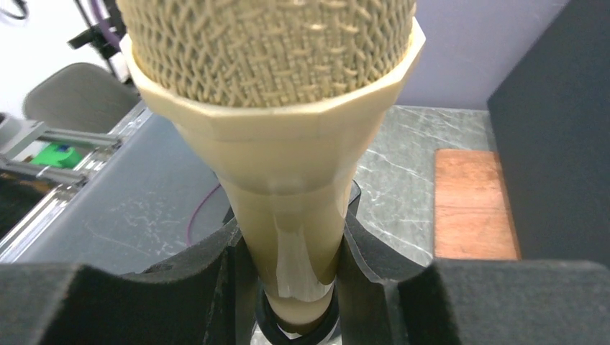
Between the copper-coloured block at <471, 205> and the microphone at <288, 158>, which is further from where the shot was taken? Between the microphone at <288, 158> and the copper-coloured block at <471, 205>, the object deeper in the scene is the copper-coloured block.
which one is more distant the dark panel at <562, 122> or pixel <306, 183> From the camera's viewpoint, the farther of the dark panel at <562, 122> and pixel <306, 183> is the dark panel at <562, 122>.
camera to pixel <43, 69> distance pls Along the camera's viewing axis, pixel <43, 69> is 169.9 cm out.
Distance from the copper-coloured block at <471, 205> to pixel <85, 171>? Straight-line distance, pixel <85, 171> to the copper-coloured block at <471, 205>: 82.0 cm.
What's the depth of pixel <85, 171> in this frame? The estimated depth of pixel <85, 171> from the camera is 72.5 cm.
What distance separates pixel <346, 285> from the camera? Pixel <346, 285> sits 10.1 cm from the camera.
